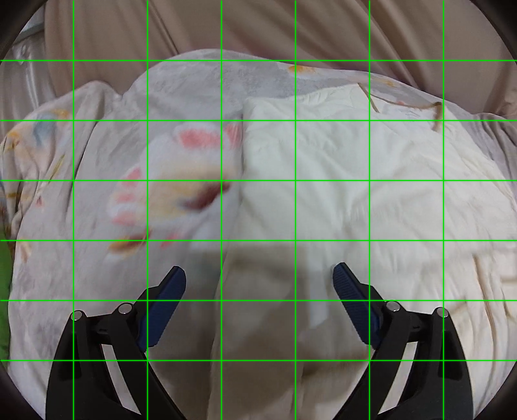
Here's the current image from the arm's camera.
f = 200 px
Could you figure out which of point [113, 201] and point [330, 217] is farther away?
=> Point [113, 201].
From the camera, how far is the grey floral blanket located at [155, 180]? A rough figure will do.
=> About 0.22 metres.
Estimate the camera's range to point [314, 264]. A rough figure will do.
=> About 0.12 metres.
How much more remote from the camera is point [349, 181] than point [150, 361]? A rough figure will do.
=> About 0.05 metres.
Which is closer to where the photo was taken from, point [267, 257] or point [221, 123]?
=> Point [267, 257].
